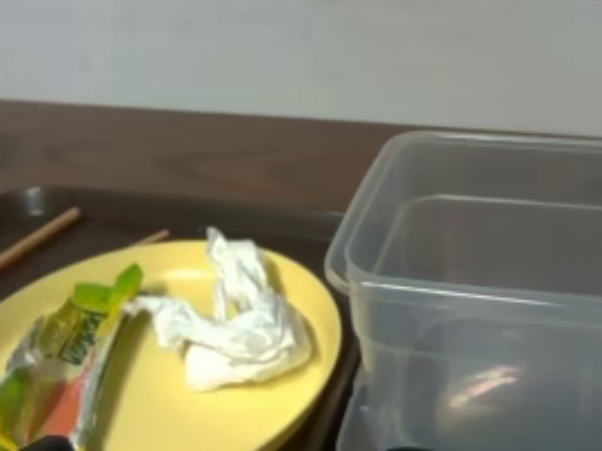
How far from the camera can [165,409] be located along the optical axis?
0.349m

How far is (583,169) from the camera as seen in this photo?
329 mm

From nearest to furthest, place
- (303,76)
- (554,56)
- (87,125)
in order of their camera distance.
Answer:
(554,56) → (303,76) → (87,125)

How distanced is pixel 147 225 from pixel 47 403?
18.0 centimetres

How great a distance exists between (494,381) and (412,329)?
0.038 m

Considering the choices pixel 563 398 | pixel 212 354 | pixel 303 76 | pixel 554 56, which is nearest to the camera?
pixel 563 398

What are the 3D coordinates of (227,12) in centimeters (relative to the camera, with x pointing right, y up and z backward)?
(-6.0, 18.3, -64.0)

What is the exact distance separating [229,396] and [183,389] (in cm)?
2.4

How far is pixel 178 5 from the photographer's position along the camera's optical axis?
0.652 m

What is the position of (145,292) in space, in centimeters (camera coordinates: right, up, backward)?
(-8.5, -3.8, -42.7)

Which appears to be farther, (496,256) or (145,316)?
(145,316)

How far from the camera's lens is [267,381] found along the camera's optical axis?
0.357 metres

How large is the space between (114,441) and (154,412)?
0.021m

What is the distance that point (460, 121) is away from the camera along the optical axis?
2.018ft

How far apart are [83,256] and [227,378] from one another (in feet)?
0.566

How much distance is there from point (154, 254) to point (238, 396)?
123mm

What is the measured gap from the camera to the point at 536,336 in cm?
24.4

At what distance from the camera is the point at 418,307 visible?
0.252 metres

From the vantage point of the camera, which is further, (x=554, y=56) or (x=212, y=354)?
(x=554, y=56)

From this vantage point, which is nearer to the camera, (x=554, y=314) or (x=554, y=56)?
(x=554, y=314)

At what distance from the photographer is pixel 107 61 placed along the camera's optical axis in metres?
0.707

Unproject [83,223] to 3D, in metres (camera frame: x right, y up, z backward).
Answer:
(-0.145, 0.001, -0.522)

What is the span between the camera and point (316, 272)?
0.437 m
